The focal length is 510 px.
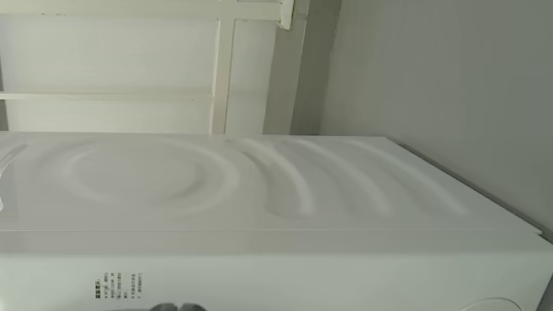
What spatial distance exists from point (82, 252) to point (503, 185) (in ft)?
1.653

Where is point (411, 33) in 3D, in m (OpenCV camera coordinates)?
(0.206, -0.189, 0.904)

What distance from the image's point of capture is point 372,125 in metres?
0.990

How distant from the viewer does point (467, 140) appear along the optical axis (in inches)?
29.40

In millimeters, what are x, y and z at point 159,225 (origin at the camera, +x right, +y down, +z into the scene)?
(-115, 69, 489)

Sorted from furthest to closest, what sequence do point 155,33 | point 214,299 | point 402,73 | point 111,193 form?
point 155,33 → point 402,73 → point 111,193 → point 214,299

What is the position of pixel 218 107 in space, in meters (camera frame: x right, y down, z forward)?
(-0.135, -0.109, 1.195)

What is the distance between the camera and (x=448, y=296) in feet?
1.747

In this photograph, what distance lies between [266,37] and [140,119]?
35.0 centimetres

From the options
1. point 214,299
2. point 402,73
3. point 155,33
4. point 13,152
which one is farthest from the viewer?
point 155,33

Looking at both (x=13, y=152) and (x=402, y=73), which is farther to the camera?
(x=402, y=73)

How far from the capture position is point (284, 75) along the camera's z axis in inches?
48.11

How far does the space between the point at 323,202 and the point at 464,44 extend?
33.5 centimetres

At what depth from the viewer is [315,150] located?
29.69 inches

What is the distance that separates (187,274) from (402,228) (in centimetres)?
23.0

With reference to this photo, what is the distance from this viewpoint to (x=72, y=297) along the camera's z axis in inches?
16.93

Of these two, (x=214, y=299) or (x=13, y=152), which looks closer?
(x=214, y=299)

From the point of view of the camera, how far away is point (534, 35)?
0.650 m

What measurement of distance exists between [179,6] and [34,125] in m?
0.428

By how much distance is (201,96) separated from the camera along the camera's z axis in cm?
120.6

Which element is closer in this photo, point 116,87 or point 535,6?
point 535,6

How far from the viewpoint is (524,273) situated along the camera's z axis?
0.545 m

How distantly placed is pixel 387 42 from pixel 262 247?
605 millimetres
